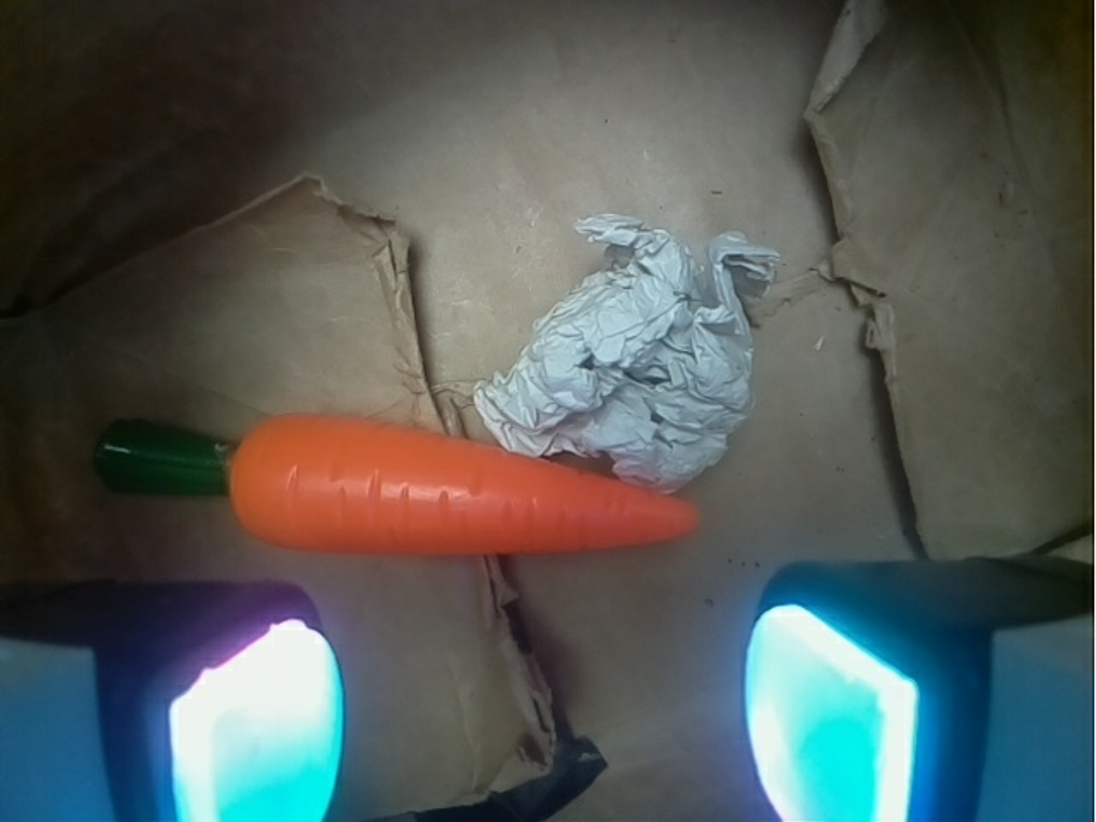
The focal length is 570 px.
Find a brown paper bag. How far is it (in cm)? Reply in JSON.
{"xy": [206, 274], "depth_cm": 12.5}
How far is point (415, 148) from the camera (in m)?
0.118
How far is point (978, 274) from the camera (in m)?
0.124
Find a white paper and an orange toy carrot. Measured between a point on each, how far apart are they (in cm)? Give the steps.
White paper: pixel (631, 369), depth ≈ 9.7 cm
Orange toy carrot: pixel (454, 487), depth ≈ 10.4 cm
Offset in the image plane ≈ 3.8 cm
Depth offset = 10.4 − 9.7 = 0.7 cm
Straight-line distance = √(offset in the image plane² + depth offset²) = √(3.8² + 0.7²) = 3.9 cm
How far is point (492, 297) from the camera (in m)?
0.123
